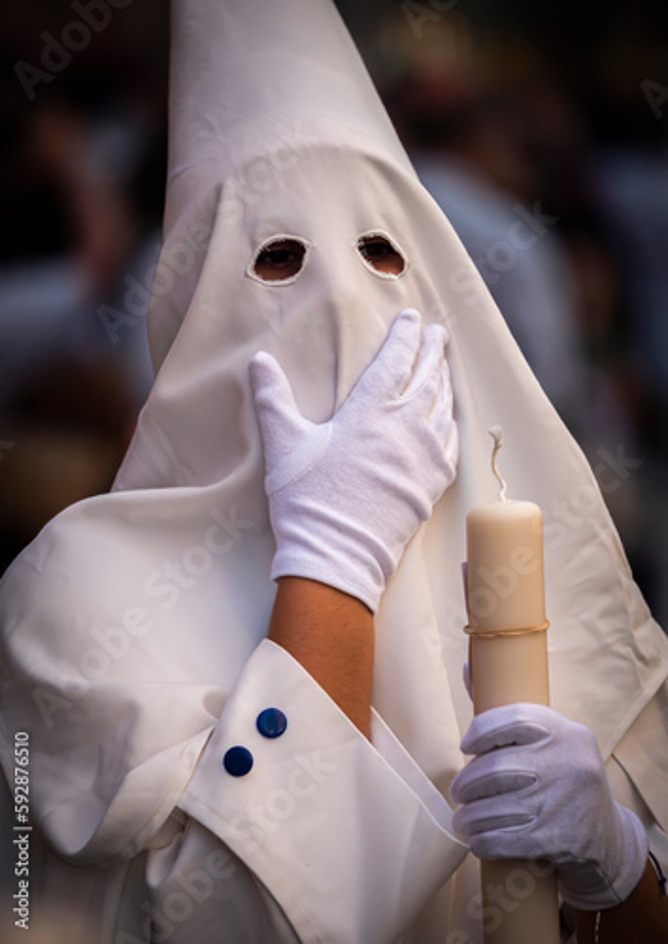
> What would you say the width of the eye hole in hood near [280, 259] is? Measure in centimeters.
4.9
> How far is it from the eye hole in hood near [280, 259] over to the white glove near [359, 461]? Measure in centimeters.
18.4
